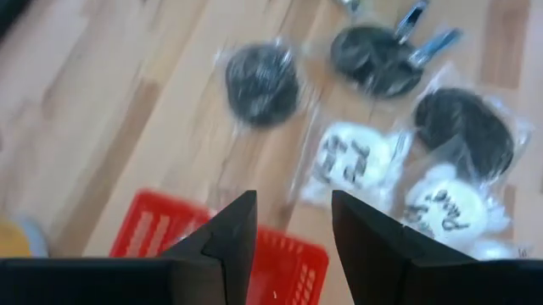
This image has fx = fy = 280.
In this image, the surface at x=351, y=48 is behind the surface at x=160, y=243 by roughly 5.0 cm.
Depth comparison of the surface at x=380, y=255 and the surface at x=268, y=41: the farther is the surface at x=268, y=41.
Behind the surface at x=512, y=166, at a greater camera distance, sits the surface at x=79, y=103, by 4.8 cm.
